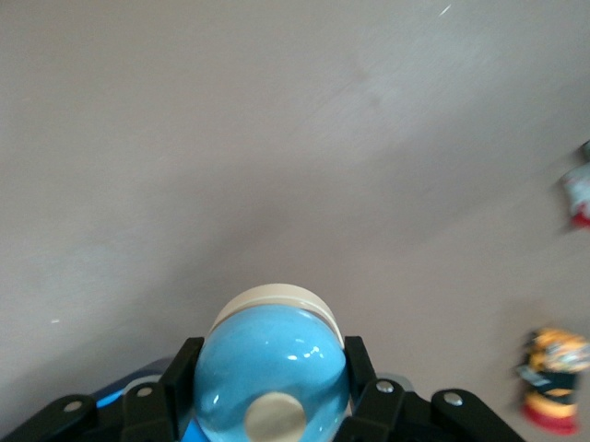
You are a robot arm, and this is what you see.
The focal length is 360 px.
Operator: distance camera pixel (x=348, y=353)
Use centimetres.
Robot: Maybe 13.8 centimetres.
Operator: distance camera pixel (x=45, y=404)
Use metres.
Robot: Estimated at 0.323 metres.
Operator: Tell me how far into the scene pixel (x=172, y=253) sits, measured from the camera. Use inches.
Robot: Estimated at 11.7 inches.
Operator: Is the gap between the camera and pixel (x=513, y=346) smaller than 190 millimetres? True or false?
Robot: False
